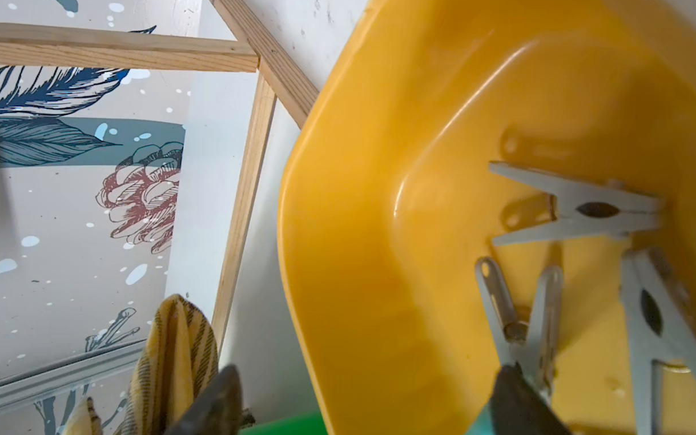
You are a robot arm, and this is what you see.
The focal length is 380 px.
Question: What distance is the yellow plastic tub at (x=348, y=212) from the camera at?
A: 3.6 in
B: 1.8 in
C: 15.4 in
D: 7.5 in
Answer: D

Question: Which one is less deep in the scene, the point at (x=210, y=422) or the point at (x=112, y=15)?
A: the point at (x=112, y=15)
B: the point at (x=210, y=422)
Answer: B

Question: What's the distance to the point at (x=632, y=323) from the camera position?
A: 2.1 in
B: 4.4 in
Answer: B

Question: Which is closest to the camera between the point at (x=482, y=345) and the point at (x=553, y=146)?
A: the point at (x=553, y=146)
B: the point at (x=482, y=345)
Answer: A

Question: depth from camera for the point at (x=671, y=108)
A: 4.0 in
B: 6.9 in
Answer: A

Question: How far from the camera would you say the point at (x=329, y=310) is?
A: 13.5 in
B: 7.2 in
Answer: B

